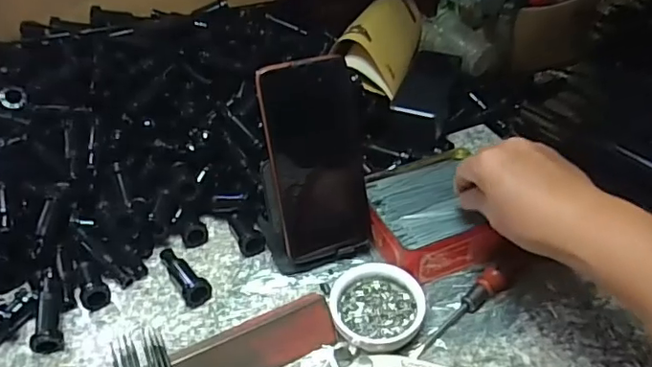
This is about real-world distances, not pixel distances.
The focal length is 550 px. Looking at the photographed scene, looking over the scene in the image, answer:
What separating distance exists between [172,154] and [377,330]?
257mm

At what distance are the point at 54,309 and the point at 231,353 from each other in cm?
15.8

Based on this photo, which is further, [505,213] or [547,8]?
[547,8]

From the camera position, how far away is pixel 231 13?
2.213 ft

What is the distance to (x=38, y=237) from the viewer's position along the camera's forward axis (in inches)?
19.64

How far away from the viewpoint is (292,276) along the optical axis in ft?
1.615

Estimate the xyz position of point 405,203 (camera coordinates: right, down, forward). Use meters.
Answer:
(0.072, 0.017, 0.506)

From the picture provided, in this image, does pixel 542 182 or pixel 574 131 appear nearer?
pixel 542 182

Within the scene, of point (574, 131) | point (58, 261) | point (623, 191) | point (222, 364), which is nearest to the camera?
point (222, 364)

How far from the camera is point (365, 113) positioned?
0.610m

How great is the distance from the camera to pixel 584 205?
0.344 meters

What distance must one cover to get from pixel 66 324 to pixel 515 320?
370 millimetres

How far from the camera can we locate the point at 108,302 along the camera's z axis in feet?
1.576

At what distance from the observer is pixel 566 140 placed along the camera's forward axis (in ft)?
2.207

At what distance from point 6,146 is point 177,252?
0.190 metres

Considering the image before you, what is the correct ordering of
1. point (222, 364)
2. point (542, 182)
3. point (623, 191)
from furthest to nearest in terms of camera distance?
point (623, 191) → point (222, 364) → point (542, 182)

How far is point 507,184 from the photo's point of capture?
0.376 metres

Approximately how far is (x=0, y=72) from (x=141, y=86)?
17.3cm

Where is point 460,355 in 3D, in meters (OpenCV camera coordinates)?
(0.102, 0.130, 0.433)

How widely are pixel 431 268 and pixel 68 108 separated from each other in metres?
0.387

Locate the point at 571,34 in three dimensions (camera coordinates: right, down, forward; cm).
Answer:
(34.4, -21.0, 76.8)

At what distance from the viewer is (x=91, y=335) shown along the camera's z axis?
46.1 cm

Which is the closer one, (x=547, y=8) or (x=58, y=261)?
(x=58, y=261)
